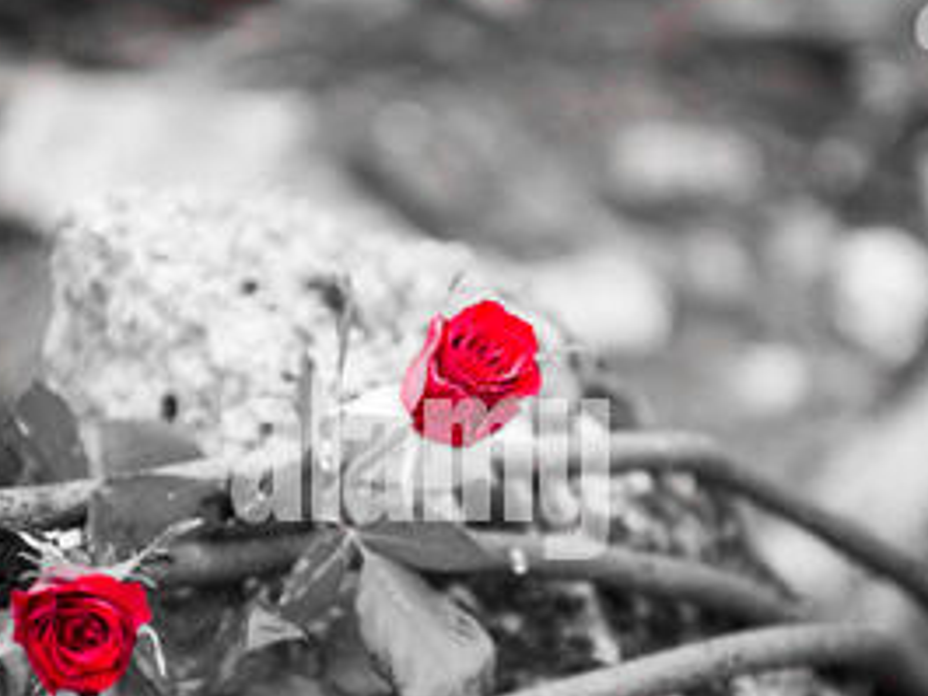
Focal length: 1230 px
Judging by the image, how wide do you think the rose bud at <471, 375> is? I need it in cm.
Around 4.2cm.
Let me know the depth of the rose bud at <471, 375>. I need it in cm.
Around 34.3cm.
